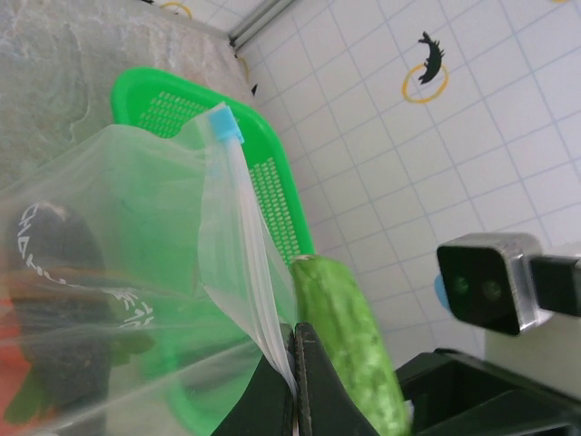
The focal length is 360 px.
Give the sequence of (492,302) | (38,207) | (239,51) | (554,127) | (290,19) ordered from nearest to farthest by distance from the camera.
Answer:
(492,302) < (38,207) < (554,127) < (290,19) < (239,51)

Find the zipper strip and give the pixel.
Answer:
(247, 241)

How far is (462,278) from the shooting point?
17.2 centimetres

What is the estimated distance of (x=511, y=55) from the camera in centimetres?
56.4

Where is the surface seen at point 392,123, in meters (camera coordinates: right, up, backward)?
(0.195, 0.181, -0.672)

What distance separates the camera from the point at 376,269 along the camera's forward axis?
74.2cm

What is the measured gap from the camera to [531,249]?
0.477 feet

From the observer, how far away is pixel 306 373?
0.220ft

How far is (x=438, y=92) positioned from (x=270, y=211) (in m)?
0.377

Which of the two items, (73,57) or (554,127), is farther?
(554,127)

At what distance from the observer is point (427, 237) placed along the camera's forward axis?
2.231ft

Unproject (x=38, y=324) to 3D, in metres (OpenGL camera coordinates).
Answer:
(-0.214, -0.090, -0.301)

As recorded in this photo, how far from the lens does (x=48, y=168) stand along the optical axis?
35.3 centimetres

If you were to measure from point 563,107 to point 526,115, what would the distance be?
4.7 cm

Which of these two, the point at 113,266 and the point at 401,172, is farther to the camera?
the point at 401,172

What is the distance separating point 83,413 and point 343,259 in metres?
0.564

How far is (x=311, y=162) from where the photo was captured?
0.767 meters

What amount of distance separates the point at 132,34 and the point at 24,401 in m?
0.478
